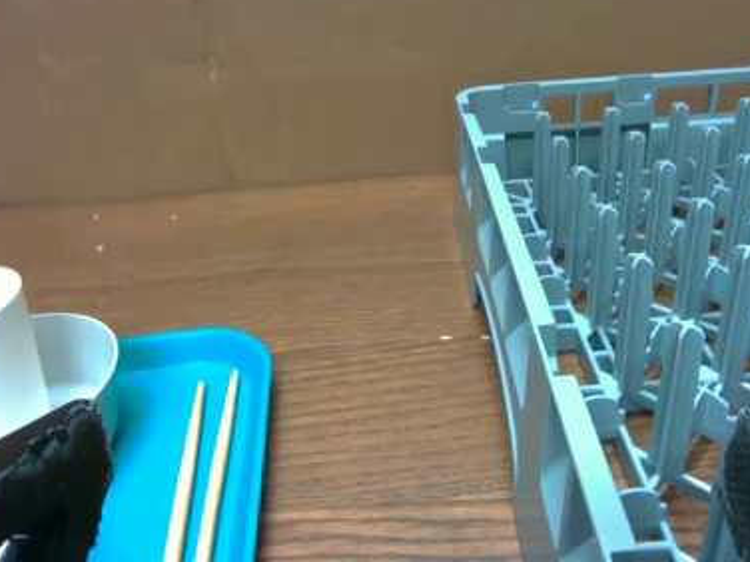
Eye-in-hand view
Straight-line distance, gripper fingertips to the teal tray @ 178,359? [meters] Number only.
0.337
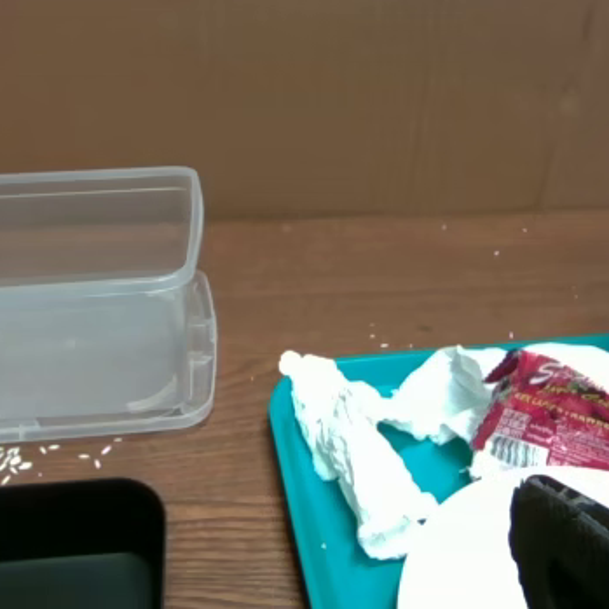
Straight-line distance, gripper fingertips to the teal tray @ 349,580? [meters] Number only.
0.192
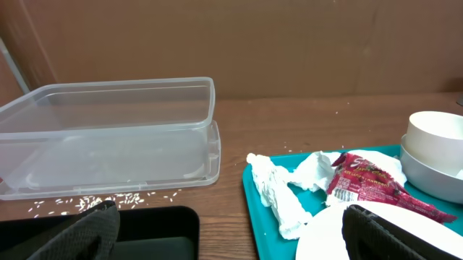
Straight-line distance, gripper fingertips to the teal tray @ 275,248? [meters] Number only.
0.192
